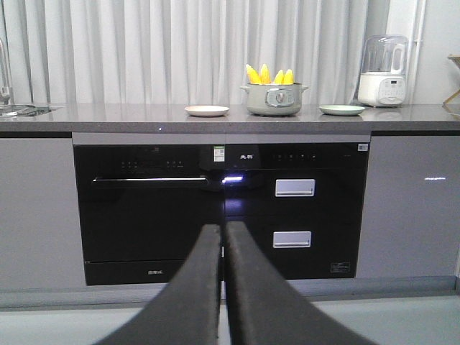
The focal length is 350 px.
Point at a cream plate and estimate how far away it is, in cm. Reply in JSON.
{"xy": [207, 111], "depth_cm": 147.5}
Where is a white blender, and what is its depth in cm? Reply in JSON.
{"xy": [383, 70], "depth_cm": 187.0}
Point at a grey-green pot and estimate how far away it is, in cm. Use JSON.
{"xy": [274, 99], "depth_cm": 144.9}
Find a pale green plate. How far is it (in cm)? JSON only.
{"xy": [342, 110], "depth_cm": 151.9}
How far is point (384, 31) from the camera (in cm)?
194.4
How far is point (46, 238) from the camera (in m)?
1.431
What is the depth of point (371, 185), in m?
1.482
